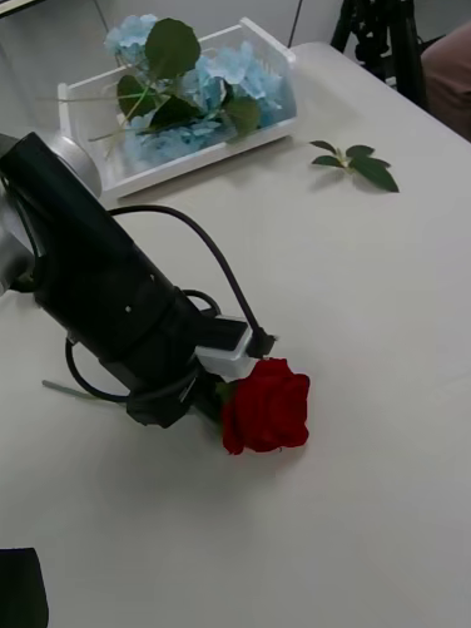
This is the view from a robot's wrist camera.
Guess how far point <122, 400> is from the lens.
1) 49.9 cm 2) 16.0 cm 3) 28.2 cm 4) 88.1 cm
1) 49.9 cm
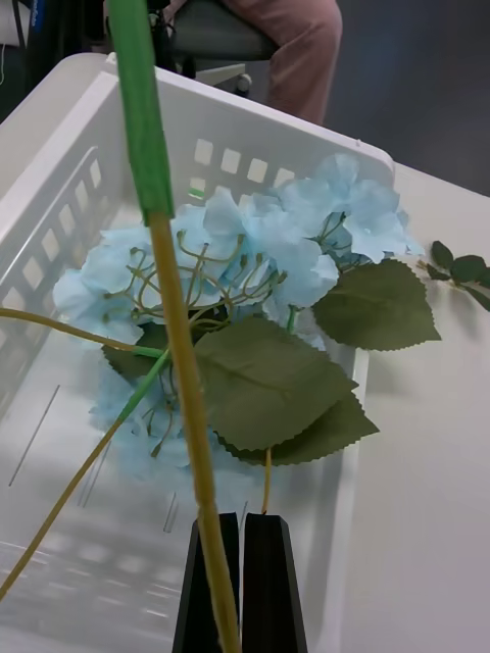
Guess how far point <289, 224> is from the lens.
1) 39.1 cm 2) 25.9 cm
2) 25.9 cm
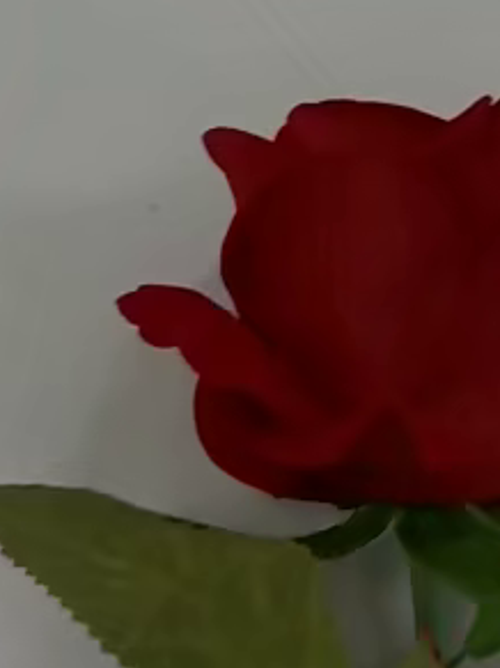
Guess how far point <246, 246> is from the lens.
1) 6.4 cm 2) 13.0 cm
2) 13.0 cm
